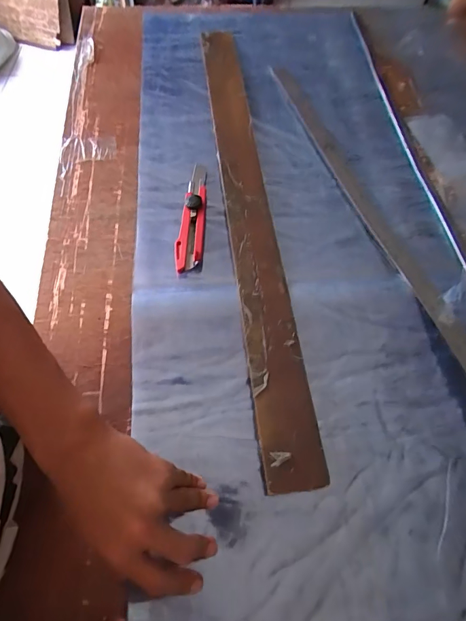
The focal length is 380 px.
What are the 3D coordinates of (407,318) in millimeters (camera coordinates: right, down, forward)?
(194, 9, 425)

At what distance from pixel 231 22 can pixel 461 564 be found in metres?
0.910

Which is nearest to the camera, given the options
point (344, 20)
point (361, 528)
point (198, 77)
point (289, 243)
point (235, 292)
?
point (361, 528)

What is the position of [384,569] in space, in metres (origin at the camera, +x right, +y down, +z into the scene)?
(0.130, 0.222, 0.328)

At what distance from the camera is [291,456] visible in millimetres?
345

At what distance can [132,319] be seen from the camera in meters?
0.411

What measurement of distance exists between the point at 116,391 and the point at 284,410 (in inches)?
6.78

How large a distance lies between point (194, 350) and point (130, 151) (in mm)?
338

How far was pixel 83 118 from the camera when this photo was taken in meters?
0.603

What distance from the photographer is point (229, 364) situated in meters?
0.401

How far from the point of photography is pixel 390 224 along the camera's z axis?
500mm

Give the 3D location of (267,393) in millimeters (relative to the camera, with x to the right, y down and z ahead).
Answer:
(33, 81, 372)

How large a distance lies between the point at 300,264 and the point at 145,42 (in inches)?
20.69

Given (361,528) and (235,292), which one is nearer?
(361,528)

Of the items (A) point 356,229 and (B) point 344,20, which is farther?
(B) point 344,20

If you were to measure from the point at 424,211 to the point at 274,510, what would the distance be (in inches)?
16.78

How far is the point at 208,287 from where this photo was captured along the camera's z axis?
432 millimetres

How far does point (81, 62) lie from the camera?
25.42 inches

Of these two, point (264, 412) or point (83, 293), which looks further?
point (83, 293)

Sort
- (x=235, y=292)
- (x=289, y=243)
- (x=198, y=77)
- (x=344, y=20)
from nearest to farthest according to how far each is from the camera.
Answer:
(x=235, y=292) → (x=289, y=243) → (x=198, y=77) → (x=344, y=20)

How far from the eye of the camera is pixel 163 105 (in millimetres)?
614

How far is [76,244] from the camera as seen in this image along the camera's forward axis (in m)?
0.485

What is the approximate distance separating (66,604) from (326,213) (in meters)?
0.499
